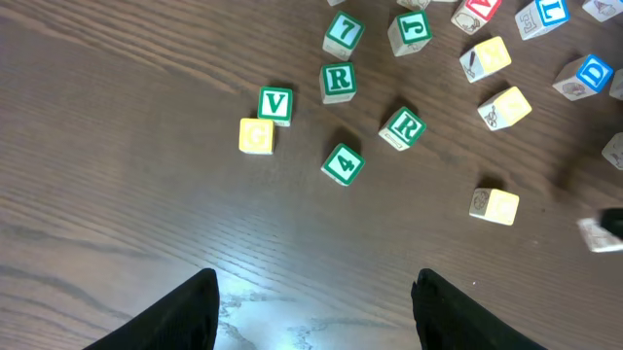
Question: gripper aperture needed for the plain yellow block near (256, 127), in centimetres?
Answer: 3.1

